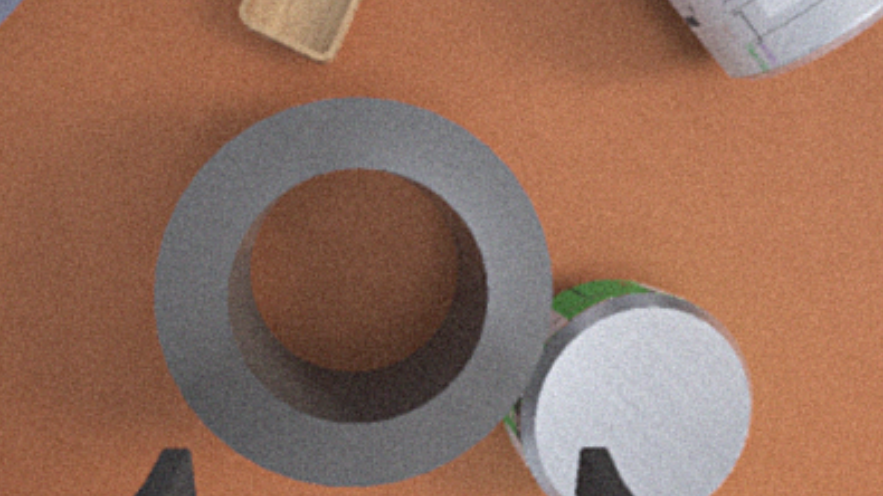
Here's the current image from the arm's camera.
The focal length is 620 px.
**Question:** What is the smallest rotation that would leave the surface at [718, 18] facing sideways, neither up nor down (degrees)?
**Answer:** about 7 degrees

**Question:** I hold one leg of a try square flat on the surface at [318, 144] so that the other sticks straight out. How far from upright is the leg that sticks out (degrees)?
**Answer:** about 0 degrees

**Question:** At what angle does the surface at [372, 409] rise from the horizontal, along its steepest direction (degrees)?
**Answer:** about 90 degrees

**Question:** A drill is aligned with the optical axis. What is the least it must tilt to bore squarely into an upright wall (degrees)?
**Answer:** about 78 degrees

